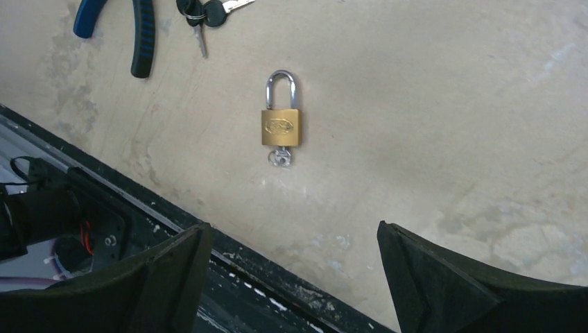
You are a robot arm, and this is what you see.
<question>How far away from the viewer does point (502,215) sit? No need to be exact. Answer in a sentence.</question>
<answer>Measured from the camera, point (502,215) is 21 centimetres away.</answer>
<question>Find which of point (290,193) and point (485,30) lies farther from the camera. Answer in a sentence.</question>
<answer>Comparing point (485,30) and point (290,193), the more distant object is point (290,193).</answer>
<question>Distance from camera: which is greater, point (1,121) or point (310,72)? Answer in a sentence.</question>
<answer>Comparing how far point (1,121) and point (310,72) are from the camera, the farther is point (1,121).</answer>
